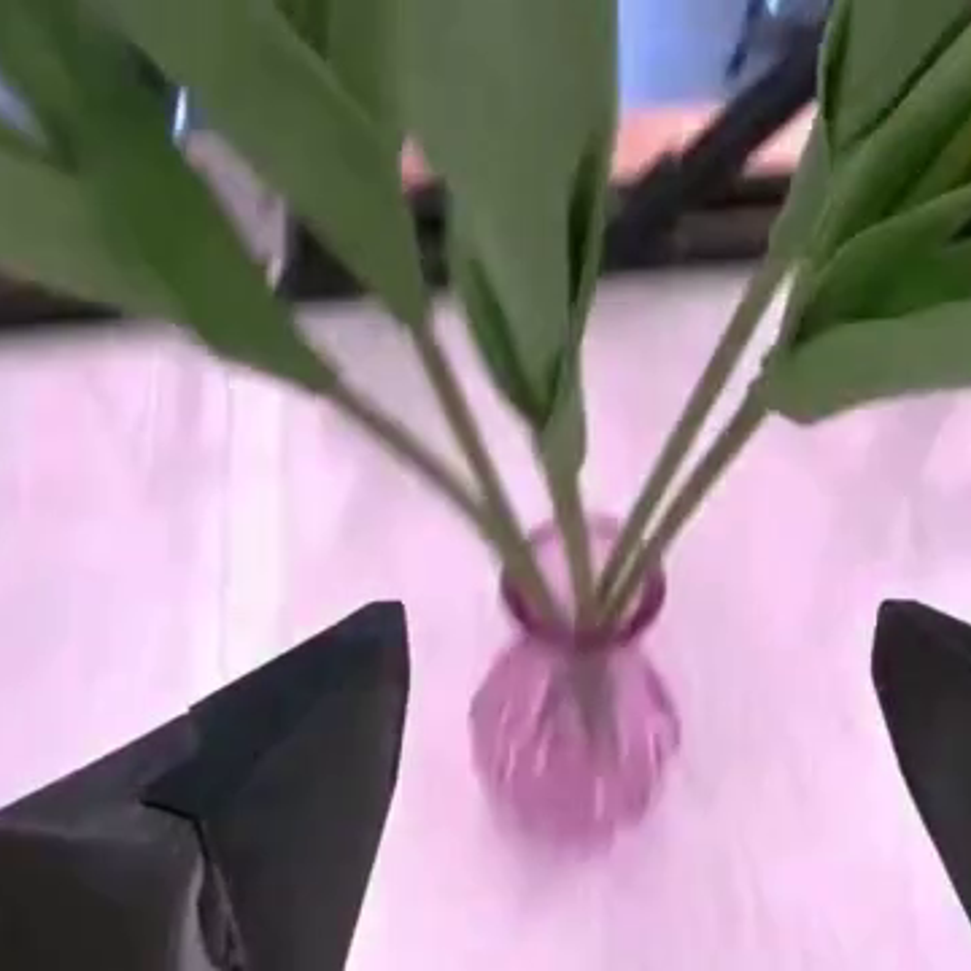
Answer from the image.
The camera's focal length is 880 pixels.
planar end effector move to the purple vase near x=586, y=780 = left 0 inches, then down 4 inches
forward reach from the jaw tips to the purple vase near x=586, y=780 = 4 inches
